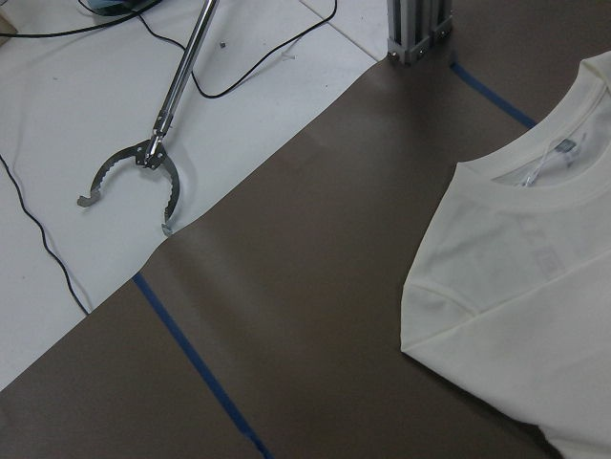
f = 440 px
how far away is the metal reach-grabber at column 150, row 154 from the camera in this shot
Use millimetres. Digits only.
614
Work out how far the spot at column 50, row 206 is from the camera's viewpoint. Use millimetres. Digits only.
652
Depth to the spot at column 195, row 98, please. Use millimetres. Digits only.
661
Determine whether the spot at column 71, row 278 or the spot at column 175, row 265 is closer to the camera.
spot at column 175, row 265
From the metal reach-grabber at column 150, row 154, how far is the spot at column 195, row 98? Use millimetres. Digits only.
115
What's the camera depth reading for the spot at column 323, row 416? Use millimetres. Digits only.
386
